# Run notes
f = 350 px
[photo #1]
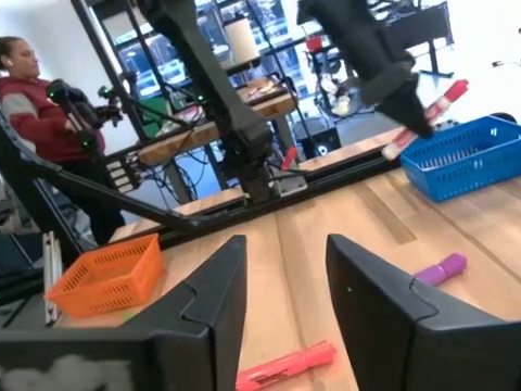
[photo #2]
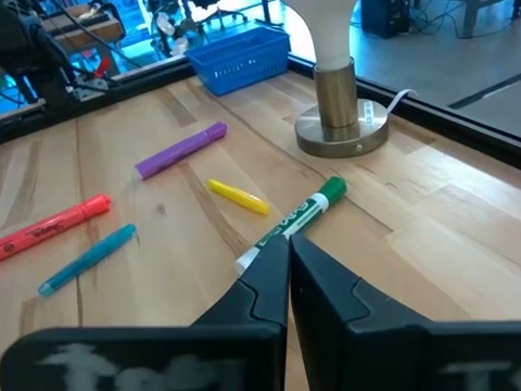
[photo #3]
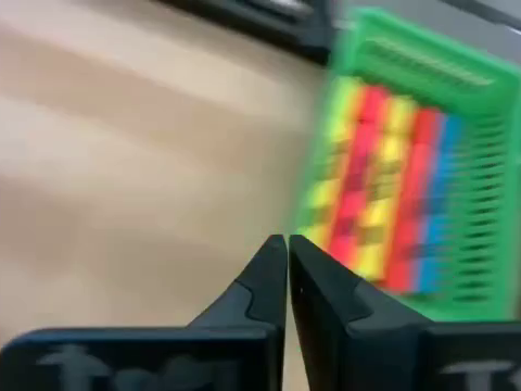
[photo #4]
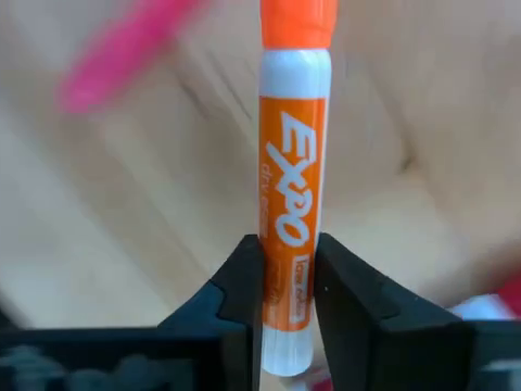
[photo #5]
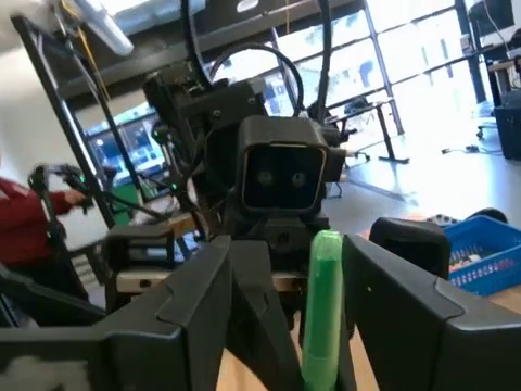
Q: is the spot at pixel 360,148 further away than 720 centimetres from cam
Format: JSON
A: {"answer": false}
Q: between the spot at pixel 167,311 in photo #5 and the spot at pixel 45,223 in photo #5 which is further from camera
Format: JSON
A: {"answer": "spot at pixel 45,223 in photo #5"}
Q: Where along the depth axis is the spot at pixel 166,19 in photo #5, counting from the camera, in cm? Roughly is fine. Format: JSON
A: {"answer_cm": 405}
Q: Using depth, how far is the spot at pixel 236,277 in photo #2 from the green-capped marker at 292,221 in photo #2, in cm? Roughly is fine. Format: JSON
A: {"answer_cm": 6}
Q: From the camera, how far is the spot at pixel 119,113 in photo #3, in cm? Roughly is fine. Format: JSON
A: {"answer_cm": 22}
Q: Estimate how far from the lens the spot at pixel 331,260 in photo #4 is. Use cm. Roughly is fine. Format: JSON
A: {"answer_cm": 9}
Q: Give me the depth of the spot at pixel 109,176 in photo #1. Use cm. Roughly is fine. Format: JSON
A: {"answer_cm": 174}
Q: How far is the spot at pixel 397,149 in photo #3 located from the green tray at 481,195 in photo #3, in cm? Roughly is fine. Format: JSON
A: {"answer_cm": 6}
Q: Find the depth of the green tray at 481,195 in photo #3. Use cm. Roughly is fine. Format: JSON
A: {"answer_cm": 21}
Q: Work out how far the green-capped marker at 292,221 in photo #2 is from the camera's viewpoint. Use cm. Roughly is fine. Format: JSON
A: {"answer_cm": 27}
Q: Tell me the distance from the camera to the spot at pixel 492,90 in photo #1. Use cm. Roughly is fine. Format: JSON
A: {"answer_cm": 314}
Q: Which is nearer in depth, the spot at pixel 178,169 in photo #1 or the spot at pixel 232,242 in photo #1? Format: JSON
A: {"answer": "spot at pixel 232,242 in photo #1"}
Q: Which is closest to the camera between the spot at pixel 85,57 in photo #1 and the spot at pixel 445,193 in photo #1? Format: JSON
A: {"answer": "spot at pixel 445,193 in photo #1"}
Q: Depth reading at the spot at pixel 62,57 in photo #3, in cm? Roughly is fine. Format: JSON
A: {"answer_cm": 22}
